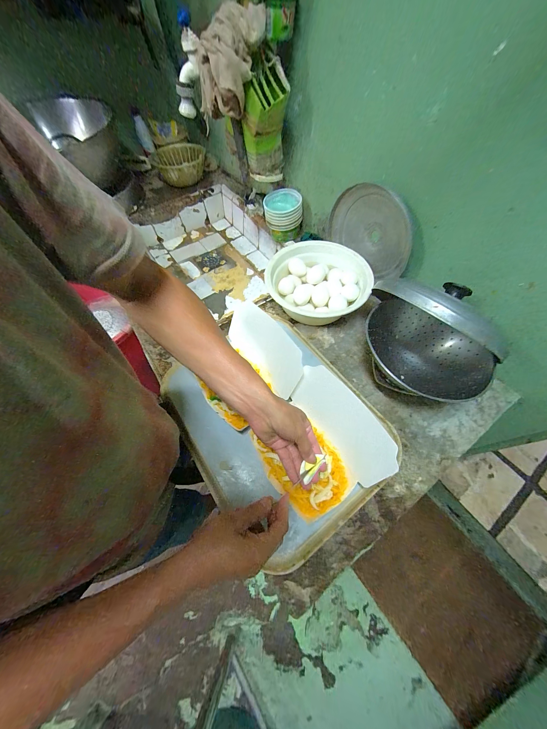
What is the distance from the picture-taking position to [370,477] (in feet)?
1.190

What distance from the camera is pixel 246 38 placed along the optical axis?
437 millimetres

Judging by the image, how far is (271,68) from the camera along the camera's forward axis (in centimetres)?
48.4

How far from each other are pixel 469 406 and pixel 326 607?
0.982 metres

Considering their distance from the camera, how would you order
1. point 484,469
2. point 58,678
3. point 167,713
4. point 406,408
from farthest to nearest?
1. point 484,469
2. point 167,713
3. point 406,408
4. point 58,678

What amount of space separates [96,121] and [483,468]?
6.392 feet

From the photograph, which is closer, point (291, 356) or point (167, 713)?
point (291, 356)

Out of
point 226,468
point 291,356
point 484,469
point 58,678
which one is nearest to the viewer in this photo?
point 58,678

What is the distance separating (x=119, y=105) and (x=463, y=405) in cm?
145.0

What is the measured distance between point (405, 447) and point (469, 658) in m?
1.042

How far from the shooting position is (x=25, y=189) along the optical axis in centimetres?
15.2

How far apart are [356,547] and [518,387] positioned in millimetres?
472

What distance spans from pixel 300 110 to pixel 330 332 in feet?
1.720

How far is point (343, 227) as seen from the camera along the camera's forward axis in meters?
0.624

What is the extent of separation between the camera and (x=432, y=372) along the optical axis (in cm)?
50.1

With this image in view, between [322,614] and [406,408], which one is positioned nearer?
[406,408]

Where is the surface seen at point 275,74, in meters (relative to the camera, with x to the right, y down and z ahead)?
(0.004, -0.601, 0.489)

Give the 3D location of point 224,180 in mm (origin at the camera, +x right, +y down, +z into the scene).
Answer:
(-205, -767, 982)

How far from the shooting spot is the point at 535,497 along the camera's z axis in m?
0.959

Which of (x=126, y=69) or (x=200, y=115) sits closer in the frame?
(x=200, y=115)

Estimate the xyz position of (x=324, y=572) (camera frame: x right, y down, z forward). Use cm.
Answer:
(8.0, 32.9, 37.2)

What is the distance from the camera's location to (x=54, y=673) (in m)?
0.199

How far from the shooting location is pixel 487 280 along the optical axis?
44.2cm
